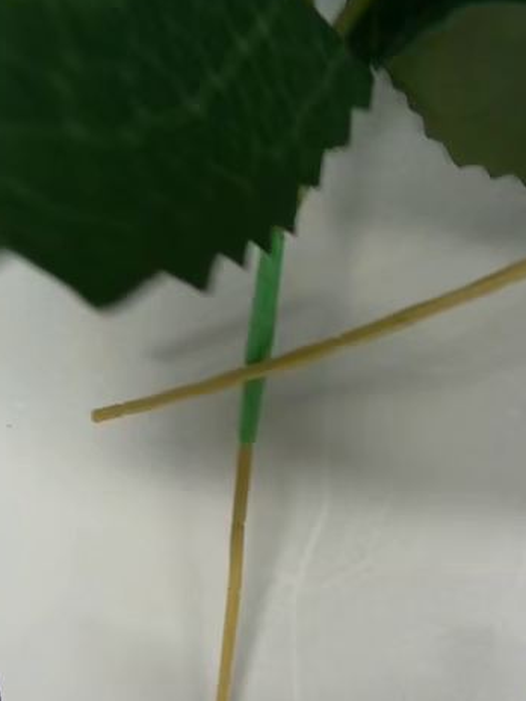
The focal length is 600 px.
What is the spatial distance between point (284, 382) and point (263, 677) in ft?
0.301

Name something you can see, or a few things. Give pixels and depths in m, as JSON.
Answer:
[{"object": "tan stem", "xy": [232, 636], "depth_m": 0.166}]

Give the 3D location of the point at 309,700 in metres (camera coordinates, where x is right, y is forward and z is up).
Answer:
(0.014, 0.167, -0.104)

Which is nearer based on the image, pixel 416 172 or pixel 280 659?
pixel 416 172

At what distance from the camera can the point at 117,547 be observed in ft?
0.537

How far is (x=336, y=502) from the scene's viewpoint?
150 mm

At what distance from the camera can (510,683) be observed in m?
0.156

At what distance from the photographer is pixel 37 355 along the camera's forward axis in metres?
0.153

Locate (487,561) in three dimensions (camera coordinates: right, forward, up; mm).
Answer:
(58, 148, -55)

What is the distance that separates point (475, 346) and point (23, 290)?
11.0 cm

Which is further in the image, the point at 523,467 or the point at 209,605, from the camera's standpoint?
the point at 209,605

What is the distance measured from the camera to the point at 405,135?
12.7 cm

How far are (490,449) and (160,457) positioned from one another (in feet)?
0.272

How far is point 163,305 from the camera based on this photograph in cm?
14.4

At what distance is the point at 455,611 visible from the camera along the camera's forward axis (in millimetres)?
153

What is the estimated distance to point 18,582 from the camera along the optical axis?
17.2 cm

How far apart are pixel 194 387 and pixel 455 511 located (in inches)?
2.87
